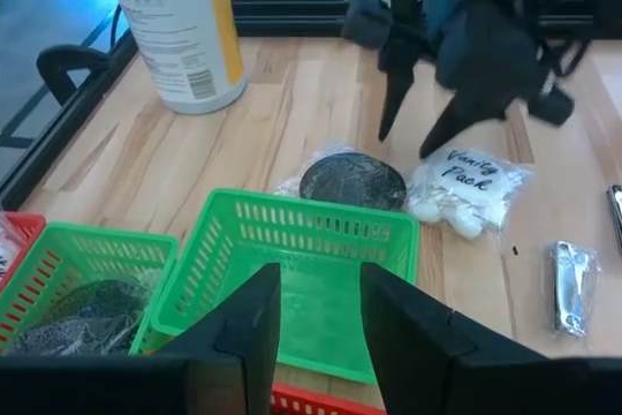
<question>Am I to the right of the red basket at <29, 223>, meaning I should slide left?</question>
<answer>yes</answer>
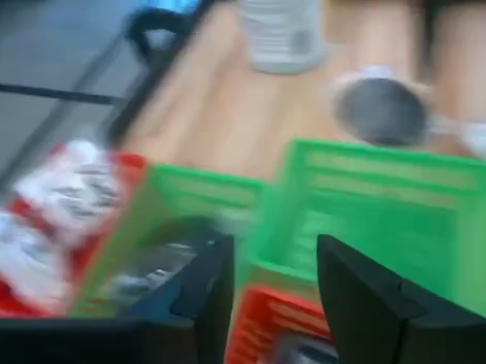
<question>Am I to the right of the green basket at <411, 205>, meaning I should slide left?</question>
<answer>no</answer>
